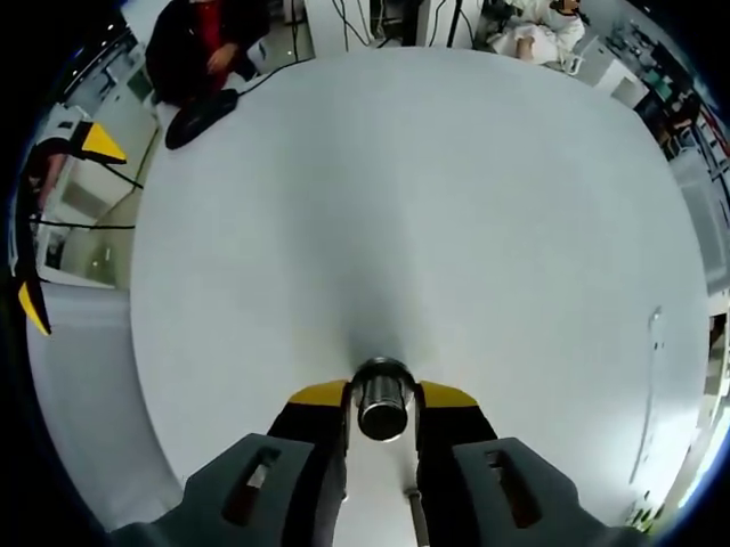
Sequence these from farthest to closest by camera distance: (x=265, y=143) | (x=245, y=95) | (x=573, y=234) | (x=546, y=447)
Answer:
(x=245, y=95)
(x=265, y=143)
(x=573, y=234)
(x=546, y=447)

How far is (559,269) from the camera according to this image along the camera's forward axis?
15.3 cm

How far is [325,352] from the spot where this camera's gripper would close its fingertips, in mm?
43

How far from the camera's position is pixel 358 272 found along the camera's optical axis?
0.516 feet

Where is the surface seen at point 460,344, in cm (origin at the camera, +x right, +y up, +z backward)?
(5.6, -4.3, -14.6)

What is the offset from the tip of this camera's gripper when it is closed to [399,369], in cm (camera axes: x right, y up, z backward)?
(1.1, 0.9, -0.6)

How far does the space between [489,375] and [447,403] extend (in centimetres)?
8.0

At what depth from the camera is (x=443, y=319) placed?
0.15 meters

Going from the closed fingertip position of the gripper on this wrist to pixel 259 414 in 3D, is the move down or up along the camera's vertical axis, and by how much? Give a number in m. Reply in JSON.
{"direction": "down", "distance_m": 0.035}

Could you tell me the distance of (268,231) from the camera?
0.17 m

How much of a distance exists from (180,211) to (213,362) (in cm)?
15.0

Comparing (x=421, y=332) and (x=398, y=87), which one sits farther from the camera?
(x=398, y=87)

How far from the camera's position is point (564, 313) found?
146 millimetres

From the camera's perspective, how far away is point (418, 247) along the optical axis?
15.9cm

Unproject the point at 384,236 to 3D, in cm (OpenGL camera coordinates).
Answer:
(0.8, 2.8, -16.2)

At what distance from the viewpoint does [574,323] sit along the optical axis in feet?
0.47

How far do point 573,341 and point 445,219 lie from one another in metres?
0.14

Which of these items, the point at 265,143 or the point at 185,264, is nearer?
the point at 185,264

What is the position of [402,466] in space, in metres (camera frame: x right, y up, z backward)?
(0.020, -0.130, -0.129)

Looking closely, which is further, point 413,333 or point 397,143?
point 397,143

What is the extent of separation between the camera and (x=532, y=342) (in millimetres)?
143

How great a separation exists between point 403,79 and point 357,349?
0.27 metres

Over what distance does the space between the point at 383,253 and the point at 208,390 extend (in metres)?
0.17

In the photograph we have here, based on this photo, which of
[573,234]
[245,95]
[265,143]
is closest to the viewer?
[573,234]

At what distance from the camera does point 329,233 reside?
163 mm

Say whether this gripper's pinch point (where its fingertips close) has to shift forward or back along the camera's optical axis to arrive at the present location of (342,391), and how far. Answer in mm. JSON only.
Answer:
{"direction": "back", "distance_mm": 34}
